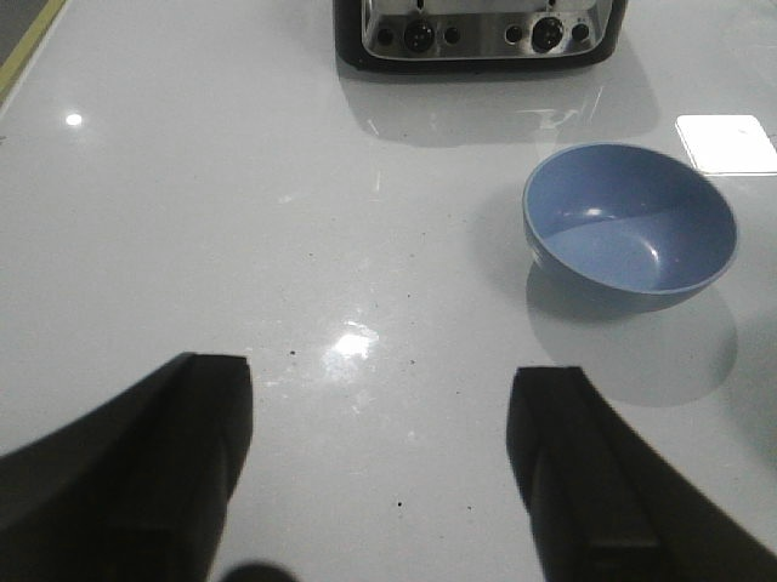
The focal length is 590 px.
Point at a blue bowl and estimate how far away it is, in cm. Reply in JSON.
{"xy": [629, 229], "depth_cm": 44.1}
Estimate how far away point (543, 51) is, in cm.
54.6
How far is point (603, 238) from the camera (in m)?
0.44
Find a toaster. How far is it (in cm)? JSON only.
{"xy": [381, 35], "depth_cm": 53.6}
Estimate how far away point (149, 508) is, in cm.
7.6
